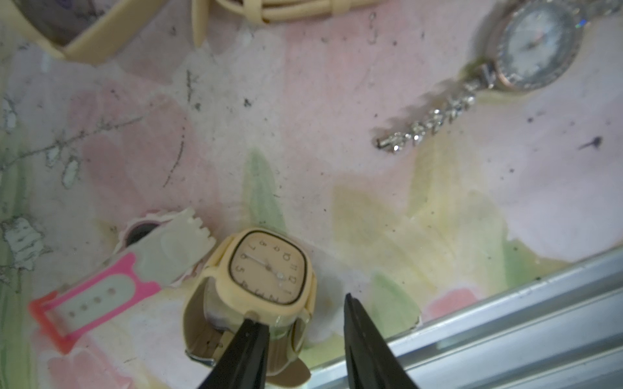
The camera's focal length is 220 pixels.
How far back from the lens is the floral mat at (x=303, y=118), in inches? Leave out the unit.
3.4
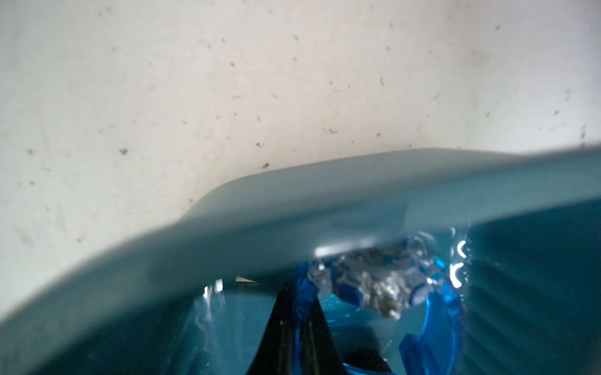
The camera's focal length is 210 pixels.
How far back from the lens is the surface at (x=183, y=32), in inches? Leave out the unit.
2.7
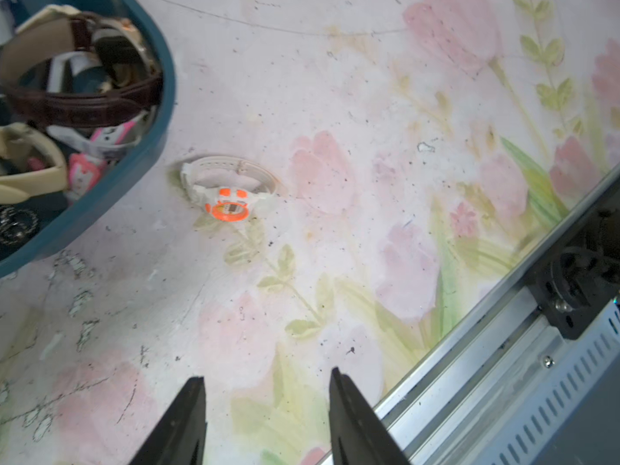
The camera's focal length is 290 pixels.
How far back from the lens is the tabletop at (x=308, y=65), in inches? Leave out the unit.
9.6
